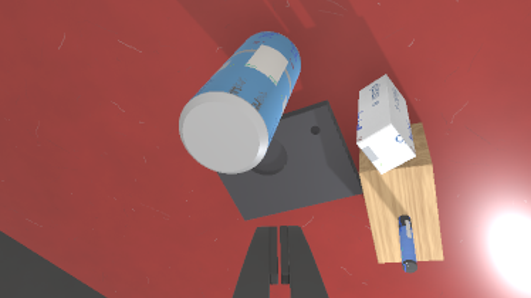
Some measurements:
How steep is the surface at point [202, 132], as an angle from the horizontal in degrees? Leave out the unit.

0

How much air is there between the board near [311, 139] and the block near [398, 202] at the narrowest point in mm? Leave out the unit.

7

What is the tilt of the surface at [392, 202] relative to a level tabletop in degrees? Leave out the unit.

0

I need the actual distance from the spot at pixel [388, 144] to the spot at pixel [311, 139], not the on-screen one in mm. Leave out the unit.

108

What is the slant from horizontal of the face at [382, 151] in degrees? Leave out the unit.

0

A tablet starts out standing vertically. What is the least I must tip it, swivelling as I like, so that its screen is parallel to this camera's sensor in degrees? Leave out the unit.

56

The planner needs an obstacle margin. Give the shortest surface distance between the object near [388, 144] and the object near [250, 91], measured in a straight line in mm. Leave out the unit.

52

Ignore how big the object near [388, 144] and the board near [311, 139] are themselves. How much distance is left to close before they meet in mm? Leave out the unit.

28

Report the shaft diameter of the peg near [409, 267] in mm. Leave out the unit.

10

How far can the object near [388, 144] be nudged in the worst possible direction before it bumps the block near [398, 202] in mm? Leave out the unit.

12

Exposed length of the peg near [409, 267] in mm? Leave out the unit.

49

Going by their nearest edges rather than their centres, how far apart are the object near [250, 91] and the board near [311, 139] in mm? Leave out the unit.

22

